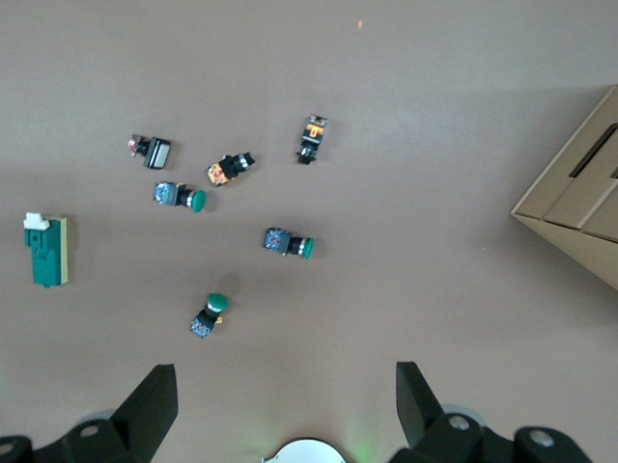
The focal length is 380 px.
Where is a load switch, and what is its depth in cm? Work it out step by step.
Location: (45, 251)
Edges: (45, 216), (46, 286)
Span in the image = sqrt((46 - 45)^2 + (286 - 216)^2) = 70 px
Real span: about 12.7 cm
Depth = focal length * real span / span in the image = 380 * 12.7 / 70 = 68.9 cm
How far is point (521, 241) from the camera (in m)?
0.620
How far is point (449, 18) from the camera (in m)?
0.565
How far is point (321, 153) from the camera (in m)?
0.615
